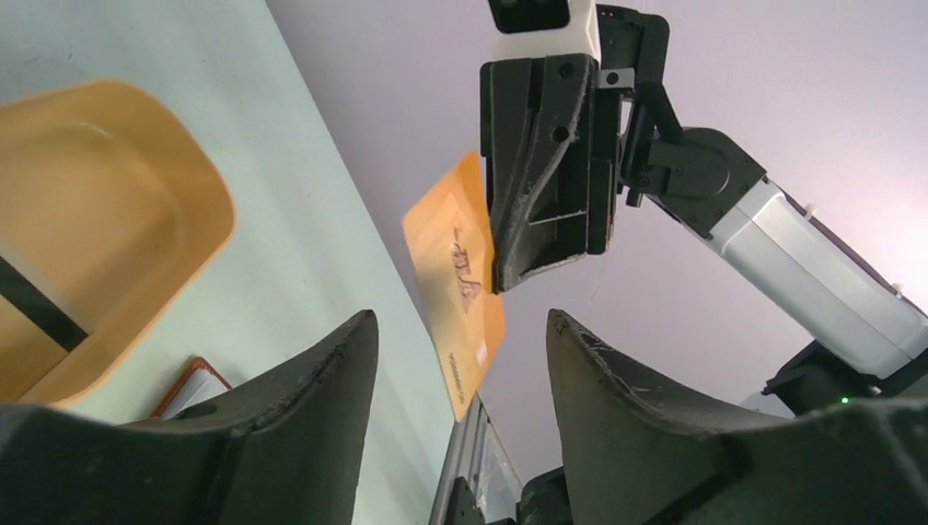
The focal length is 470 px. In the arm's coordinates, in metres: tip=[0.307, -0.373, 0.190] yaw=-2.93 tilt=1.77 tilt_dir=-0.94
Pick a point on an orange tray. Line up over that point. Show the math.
Orange tray: pixel (117, 212)
Where the gripper would land: (444, 327)
Gap right in the picture ≈ -0.083 m
Gap up in the picture ≈ 0.124 m
Picture right, in the arm's axes = (cos(yaw), sin(yaw)) = (cos(-2.93), sin(-2.93)) = (-0.978, -0.210)
Picture up, in the arm's axes = (-sin(yaw), cos(yaw)) = (0.210, -0.978)
Move = gap right · picture right + gap up · picture up = -0.083 · (-0.978, -0.210) + 0.124 · (0.210, -0.978) = (0.107, -0.104) m
Goal = tip + move = (0.307, -0.373) + (0.107, -0.104) = (0.414, -0.477) m
Length of the move = √(0.107² + (-0.104)²) = 0.149 m
Lined up before the move (within 0.02 m)? 0.149 ≥ 0.02, so no
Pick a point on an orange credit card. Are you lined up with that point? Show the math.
Orange credit card: pixel (445, 223)
Where the gripper would land: (444, 327)
Gap right in the picture ≈ -0.027 m
Gap up in the picture ≈ 0.013 m
Picture right, in the arm's axes = (cos(yaw), sin(yaw)) = (cos(-2.93), sin(-2.93)) = (-0.978, -0.210)
Picture up, in the arm's axes = (-sin(yaw), cos(yaw)) = (0.210, -0.978)
Move = gap right · picture right + gap up · picture up = -0.027 · (-0.978, -0.210) + 0.013 · (0.210, -0.978) = (0.029, -0.007) m
Goal = tip + move = (0.307, -0.373) + (0.029, -0.007) = (0.336, -0.380) m
Length of the move = √(0.029² + (-0.007)²) = 0.030 m
Lined up (within 0.02 m)? 0.030 ≥ 0.02, so no
